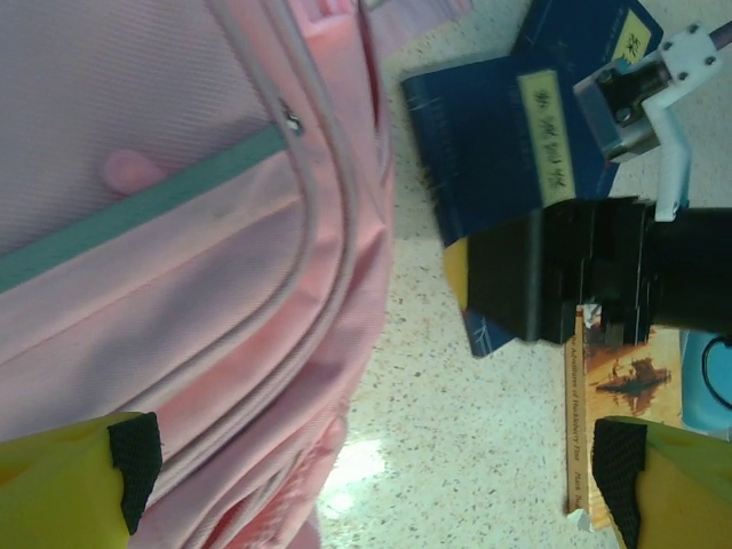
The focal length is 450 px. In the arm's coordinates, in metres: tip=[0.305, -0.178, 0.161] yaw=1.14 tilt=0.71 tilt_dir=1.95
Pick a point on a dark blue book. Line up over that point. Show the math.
Dark blue book: pixel (503, 150)
Where the gripper would land: (260, 371)
Error right in the picture ≈ 0.179 m
Error up in the picture ≈ 0.122 m
Picture right, in the arm's axes = (cos(yaw), sin(yaw)) = (cos(1.14), sin(1.14)) = (0.418, 0.909)
Picture up, in the arm's axes = (-sin(yaw), cos(yaw)) = (-0.909, 0.418)
Move = error right × picture right + error up × picture up = 0.179 × (0.418, 0.909) + 0.122 × (-0.909, 0.418) = (-0.036, 0.214) m
New position = tip + move = (0.305, -0.178) + (-0.036, 0.214) = (0.269, 0.036) m
Length of the move = √((-0.036)² + 0.214²) = 0.217 m
Lined up already (within 0.02 m)? 0.217 ≥ 0.02, so no
